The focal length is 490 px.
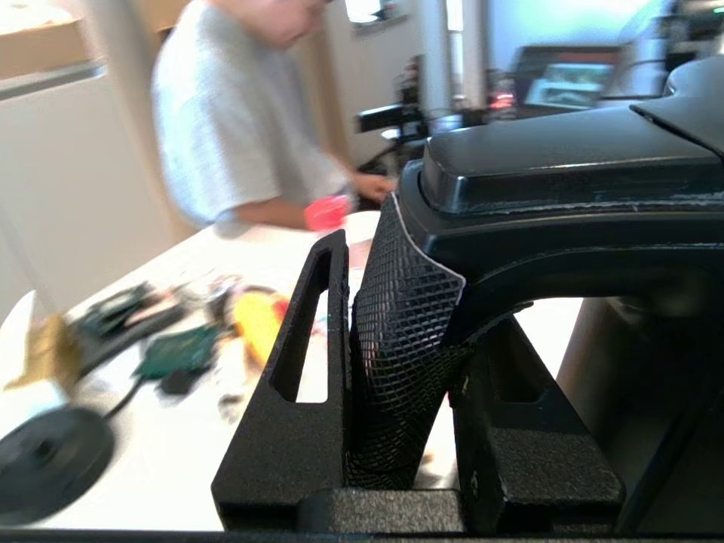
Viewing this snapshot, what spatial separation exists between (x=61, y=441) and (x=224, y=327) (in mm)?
211

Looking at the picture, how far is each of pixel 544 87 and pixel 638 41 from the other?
0.24 meters

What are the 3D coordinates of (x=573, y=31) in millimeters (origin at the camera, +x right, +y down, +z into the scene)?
(615, -700, 1441)

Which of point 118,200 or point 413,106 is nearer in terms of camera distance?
point 413,106

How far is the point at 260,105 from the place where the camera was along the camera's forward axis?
948mm

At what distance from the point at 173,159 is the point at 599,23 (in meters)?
1.23

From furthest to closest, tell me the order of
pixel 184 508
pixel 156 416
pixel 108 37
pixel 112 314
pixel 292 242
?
1. pixel 108 37
2. pixel 292 242
3. pixel 112 314
4. pixel 156 416
5. pixel 184 508

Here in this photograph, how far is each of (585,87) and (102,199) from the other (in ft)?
5.27

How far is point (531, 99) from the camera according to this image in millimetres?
1442

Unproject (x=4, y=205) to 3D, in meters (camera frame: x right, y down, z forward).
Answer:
(-1.116, -0.206, 1.495)

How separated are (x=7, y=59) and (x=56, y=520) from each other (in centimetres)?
160.7

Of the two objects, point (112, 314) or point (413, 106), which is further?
point (413, 106)

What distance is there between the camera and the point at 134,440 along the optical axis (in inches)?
19.71

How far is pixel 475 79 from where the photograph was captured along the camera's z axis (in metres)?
1.69

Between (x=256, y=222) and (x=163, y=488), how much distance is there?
0.59 metres

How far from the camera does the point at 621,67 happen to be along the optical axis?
51.04 inches

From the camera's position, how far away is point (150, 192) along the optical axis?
6.183ft

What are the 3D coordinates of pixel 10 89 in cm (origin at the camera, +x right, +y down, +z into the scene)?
(-108.2, -56.1, 147.8)

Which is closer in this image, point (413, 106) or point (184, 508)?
point (184, 508)

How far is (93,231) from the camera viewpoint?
173.3 centimetres

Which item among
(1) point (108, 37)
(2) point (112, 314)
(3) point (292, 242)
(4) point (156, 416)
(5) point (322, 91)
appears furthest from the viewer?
(5) point (322, 91)

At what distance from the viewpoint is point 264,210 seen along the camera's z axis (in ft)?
3.08

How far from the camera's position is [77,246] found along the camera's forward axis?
5.579ft
